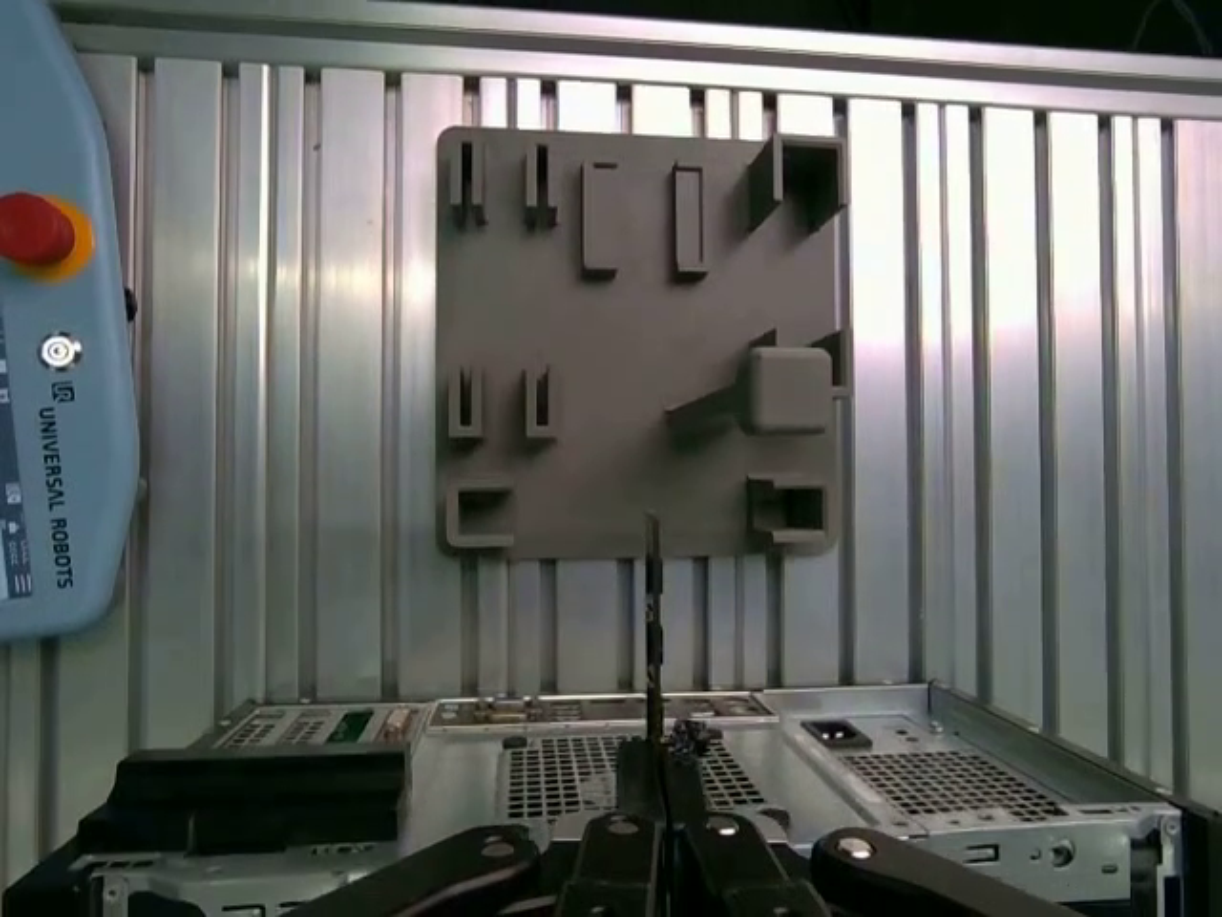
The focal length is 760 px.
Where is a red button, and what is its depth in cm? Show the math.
Pixel: (35, 230)
Edges: (37, 195), (37, 266)
Apparent size = 266 - 195 = 71 px
True size ≈ 2.9 cm
Distance from the camera = focal length × true size / apparent size = 760 × 2.9 / 71 = 31.0 cm
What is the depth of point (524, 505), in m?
0.379
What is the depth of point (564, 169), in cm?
38.2
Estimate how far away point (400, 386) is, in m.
0.377
